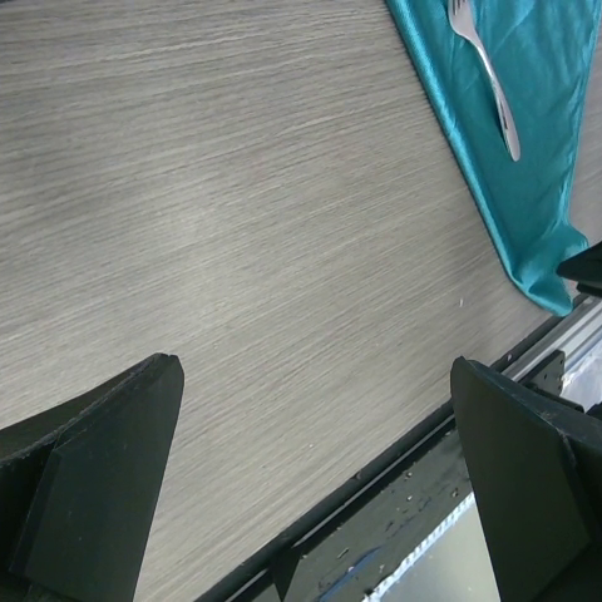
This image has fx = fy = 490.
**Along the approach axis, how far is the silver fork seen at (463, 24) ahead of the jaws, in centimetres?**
Projected onto the approach axis, the distance from the fingertips to the silver fork seen at (463, 24) comes to 30.3 cm.

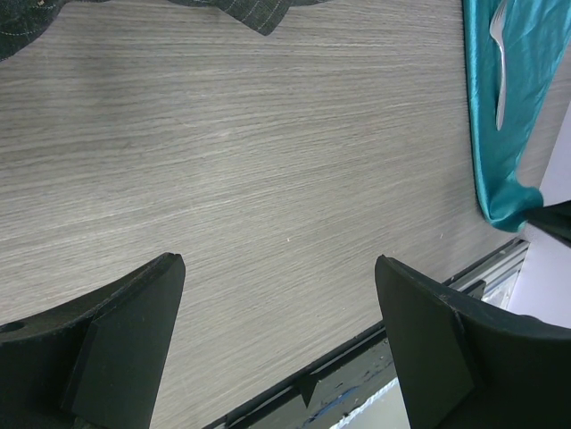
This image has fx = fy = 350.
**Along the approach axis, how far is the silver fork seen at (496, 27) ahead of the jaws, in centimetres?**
Projected onto the approach axis, the distance from the fingertips to the silver fork seen at (496, 27) comes to 32.2 cm.

